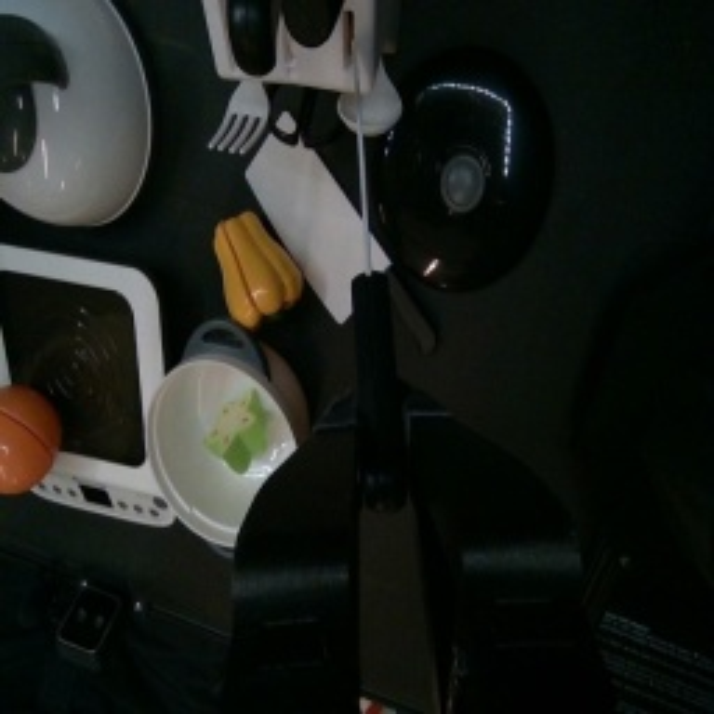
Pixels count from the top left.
Q1. Tell me the distance between pixel (280, 601) and pixel (656, 693). Give it in centimeters. Format: JSON
A1. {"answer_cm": 44.4}

Q2. Pixel (280, 601) is how far from the camera? Give it in centimeters. Format: JSON
A2. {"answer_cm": 7.1}

Q3. Which one is closer to the lens, pixel (626, 347) or pixel (656, 693), in this image? Format: JSON
A3. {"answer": "pixel (626, 347)"}

